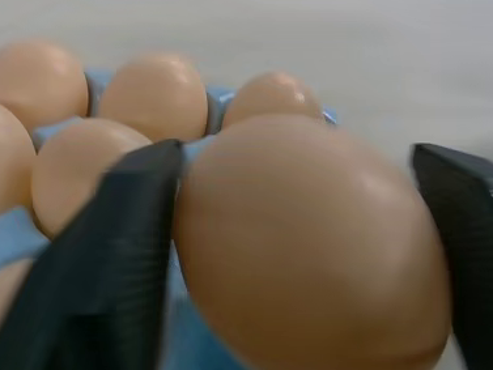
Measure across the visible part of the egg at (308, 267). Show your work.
Actual span ≈ 4.0 cm
Edges: (229, 347), (403, 172)
Span in pixels = √((403 − 229)² + (347 − 172)²) = 247 px
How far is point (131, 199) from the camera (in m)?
0.072
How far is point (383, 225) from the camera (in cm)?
7.7
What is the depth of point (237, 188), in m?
0.082
